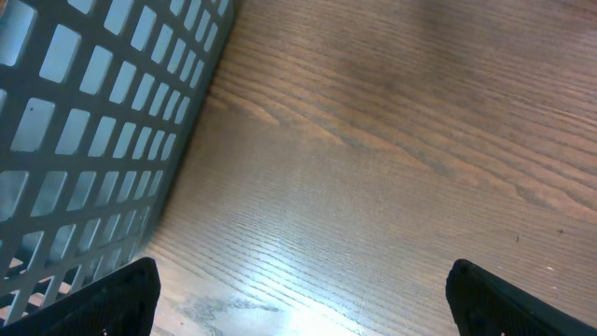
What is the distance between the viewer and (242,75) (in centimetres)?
33.3

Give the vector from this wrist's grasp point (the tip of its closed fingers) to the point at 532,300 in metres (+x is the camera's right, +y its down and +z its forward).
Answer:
(0.053, -0.004, -0.028)

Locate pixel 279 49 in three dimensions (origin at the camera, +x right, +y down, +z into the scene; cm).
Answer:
(-2.3, -13.0, 32.8)

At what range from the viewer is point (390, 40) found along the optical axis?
1.025 feet

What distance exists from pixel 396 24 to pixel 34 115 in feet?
1.01

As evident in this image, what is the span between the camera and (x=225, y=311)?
0.32m

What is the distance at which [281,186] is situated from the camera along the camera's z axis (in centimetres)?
32.1

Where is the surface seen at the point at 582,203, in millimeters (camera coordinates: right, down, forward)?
(265, 33, 281)

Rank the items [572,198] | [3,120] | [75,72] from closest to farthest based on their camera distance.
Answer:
[3,120] < [75,72] < [572,198]

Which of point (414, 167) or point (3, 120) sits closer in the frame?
point (3, 120)

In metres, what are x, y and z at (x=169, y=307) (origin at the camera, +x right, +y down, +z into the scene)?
(-0.145, 0.153, 0.332)

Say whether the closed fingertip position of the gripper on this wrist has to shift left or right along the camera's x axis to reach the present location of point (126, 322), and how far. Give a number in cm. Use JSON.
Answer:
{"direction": "left", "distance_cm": 4.7}

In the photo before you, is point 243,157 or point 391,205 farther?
point 243,157

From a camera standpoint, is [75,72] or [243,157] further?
[243,157]

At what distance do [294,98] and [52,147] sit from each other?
0.711 feet

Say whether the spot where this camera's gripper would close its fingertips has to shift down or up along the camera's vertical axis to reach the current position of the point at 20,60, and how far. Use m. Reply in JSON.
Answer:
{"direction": "up", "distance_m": 0.080}

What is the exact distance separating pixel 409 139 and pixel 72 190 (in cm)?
28.1

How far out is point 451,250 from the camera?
11.63 inches

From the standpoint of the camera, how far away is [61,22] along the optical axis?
0.451ft

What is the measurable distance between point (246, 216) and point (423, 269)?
0.617 ft

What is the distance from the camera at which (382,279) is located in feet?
0.99

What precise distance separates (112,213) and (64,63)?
4.92 inches

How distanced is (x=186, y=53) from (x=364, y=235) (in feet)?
0.77

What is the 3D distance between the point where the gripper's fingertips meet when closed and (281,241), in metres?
0.23

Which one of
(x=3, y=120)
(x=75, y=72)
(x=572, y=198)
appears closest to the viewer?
(x=3, y=120)

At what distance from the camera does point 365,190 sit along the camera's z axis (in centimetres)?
30.9

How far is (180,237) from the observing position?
33.4 cm
